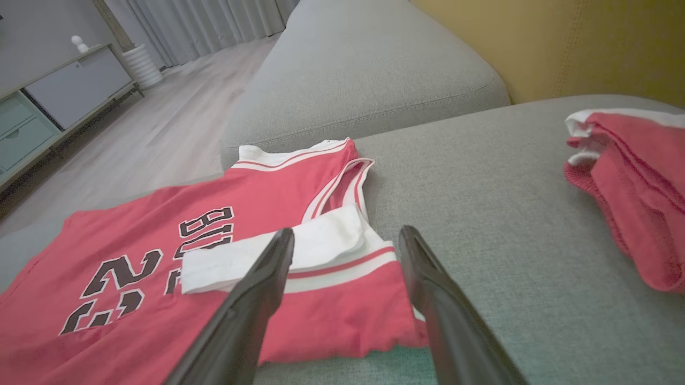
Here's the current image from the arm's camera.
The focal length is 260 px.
Q: Find the distance between the spot at <329, 61> and the camera.
A: approx. 2 feet
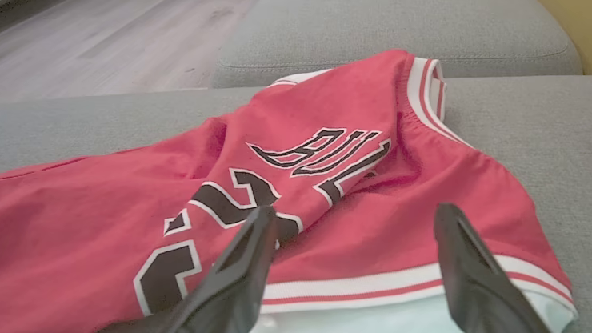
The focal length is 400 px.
Q: Find the distance between the spot at <188, 2> and the camera.
A: approx. 7 feet
